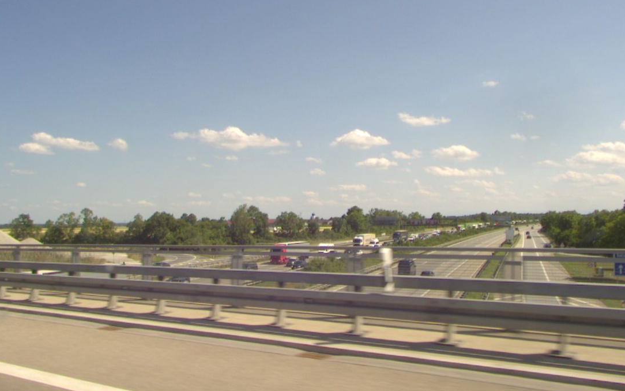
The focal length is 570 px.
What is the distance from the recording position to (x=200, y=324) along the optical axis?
895cm

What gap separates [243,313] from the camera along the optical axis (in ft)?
32.1

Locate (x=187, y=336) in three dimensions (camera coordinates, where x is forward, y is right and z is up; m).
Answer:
(8.40, -1.90, -2.06)

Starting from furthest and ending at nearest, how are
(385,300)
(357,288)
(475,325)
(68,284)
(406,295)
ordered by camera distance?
(68,284) → (406,295) → (357,288) → (385,300) → (475,325)

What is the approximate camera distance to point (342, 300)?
778cm

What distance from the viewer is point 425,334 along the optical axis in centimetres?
780

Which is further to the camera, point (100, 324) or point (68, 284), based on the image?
point (68, 284)

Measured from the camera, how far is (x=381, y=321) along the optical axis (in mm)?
8679

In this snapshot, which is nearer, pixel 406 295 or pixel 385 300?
pixel 385 300

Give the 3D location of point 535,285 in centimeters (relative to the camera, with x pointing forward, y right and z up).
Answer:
(674, 261, -101)

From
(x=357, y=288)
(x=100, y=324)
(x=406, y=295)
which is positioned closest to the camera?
(x=357, y=288)

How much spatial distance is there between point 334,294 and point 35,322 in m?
5.32

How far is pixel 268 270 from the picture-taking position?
9.97m

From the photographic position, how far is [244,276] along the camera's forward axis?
29.4 feet

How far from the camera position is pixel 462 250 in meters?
8.27

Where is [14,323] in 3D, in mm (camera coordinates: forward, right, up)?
(9499, -5198, -2142)

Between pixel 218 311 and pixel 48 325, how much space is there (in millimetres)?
2974

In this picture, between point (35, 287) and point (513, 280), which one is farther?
point (35, 287)

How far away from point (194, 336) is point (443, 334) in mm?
3641

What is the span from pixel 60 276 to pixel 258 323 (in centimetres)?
679

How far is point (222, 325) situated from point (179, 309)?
5.94ft

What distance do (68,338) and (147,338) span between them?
1208 mm

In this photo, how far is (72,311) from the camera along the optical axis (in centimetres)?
1048
